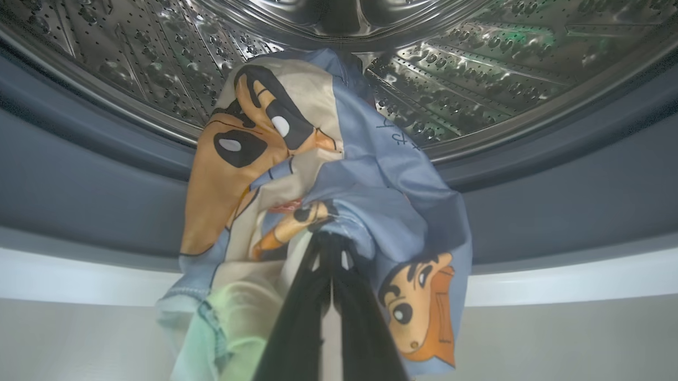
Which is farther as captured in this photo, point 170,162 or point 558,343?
point 558,343

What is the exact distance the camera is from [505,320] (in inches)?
21.17

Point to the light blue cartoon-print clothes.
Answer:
[373, 201]

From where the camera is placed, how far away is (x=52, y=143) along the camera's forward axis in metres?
0.13

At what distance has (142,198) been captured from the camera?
0.16 metres

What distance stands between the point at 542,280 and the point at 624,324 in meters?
0.73

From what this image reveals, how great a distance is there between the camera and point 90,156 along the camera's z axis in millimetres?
145

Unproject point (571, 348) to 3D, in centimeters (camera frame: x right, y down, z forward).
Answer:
(50.6, 34.3, 54.6)

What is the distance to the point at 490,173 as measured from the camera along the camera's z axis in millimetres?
165

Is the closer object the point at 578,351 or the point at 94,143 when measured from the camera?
the point at 94,143

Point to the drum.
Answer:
[483,57]

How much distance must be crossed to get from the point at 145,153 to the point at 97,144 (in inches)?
0.97

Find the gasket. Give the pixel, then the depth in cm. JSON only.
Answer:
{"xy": [67, 179], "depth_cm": 13.0}

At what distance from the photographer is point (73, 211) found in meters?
0.13

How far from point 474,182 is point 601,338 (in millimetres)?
742

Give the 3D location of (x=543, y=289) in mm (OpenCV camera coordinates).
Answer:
(155, 75, 197)

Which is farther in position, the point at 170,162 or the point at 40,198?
the point at 170,162

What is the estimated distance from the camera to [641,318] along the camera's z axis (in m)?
0.63

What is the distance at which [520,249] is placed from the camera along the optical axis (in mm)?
148

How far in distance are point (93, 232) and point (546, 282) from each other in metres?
0.29
